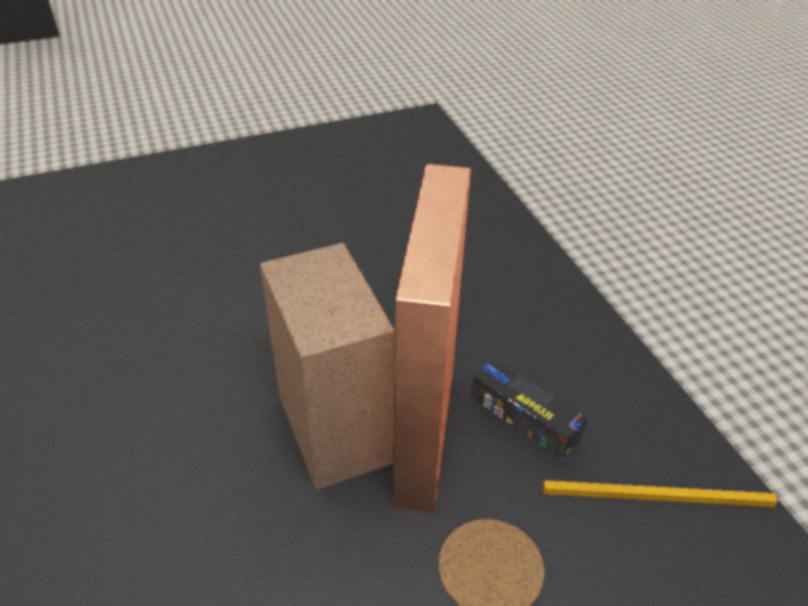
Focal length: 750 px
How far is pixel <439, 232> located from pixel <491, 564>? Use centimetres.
29.1 cm

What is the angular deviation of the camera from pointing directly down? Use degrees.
47 degrees

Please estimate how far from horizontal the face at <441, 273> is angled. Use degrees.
0 degrees

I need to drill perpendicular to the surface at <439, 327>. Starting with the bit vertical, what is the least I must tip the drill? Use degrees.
90 degrees

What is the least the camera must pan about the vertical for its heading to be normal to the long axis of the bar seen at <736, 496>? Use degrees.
3 degrees

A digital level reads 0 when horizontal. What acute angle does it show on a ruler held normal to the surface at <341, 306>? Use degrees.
90 degrees

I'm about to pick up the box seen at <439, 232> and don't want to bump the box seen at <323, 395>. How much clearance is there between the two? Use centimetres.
0.8 cm

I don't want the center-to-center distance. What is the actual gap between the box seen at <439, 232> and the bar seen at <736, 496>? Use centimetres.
9.8 cm

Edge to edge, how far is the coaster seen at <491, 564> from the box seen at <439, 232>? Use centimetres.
2.6 cm

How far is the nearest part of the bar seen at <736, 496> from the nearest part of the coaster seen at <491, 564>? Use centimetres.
4.8 cm

